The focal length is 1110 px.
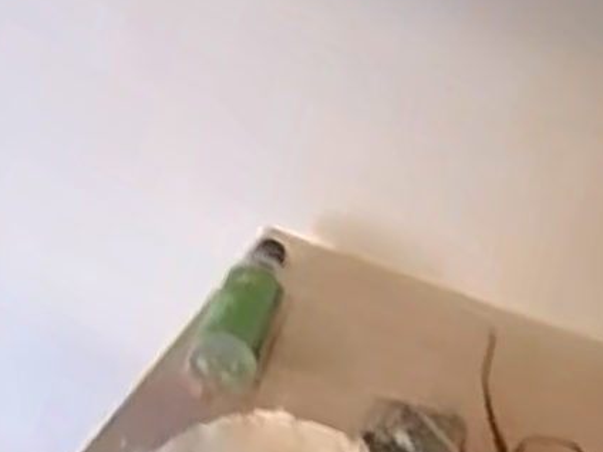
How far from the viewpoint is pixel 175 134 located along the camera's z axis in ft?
3.421

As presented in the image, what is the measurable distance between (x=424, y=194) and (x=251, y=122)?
0.549 ft

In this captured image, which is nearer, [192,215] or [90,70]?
[90,70]

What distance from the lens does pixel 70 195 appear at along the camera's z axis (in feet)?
3.664

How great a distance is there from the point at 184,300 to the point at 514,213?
1.220ft

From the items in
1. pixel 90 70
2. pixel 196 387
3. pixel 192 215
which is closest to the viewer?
pixel 196 387

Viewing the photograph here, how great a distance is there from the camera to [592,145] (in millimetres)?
857

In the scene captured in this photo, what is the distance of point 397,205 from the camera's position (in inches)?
39.54

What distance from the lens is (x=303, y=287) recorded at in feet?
3.543

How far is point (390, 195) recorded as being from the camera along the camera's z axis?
997 millimetres

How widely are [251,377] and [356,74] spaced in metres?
0.260

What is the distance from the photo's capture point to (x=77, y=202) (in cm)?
111.7

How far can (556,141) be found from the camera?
0.870m

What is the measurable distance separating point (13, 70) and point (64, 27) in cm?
9.2

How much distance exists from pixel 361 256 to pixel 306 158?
0.391 feet

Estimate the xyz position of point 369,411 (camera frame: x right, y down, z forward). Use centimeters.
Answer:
(5.5, 15.1, 90.0)

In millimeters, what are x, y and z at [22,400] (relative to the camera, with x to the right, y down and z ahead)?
(-313, 195, 1217)

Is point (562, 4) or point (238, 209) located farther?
point (238, 209)

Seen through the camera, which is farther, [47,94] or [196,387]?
[47,94]

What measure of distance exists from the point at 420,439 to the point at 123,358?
0.461 meters

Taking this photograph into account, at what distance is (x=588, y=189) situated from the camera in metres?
0.896

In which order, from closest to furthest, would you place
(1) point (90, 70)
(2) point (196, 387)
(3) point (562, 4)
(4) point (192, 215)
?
(3) point (562, 4) → (2) point (196, 387) → (1) point (90, 70) → (4) point (192, 215)

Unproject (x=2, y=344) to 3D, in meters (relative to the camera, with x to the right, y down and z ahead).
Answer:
(-0.329, 0.130, 1.197)
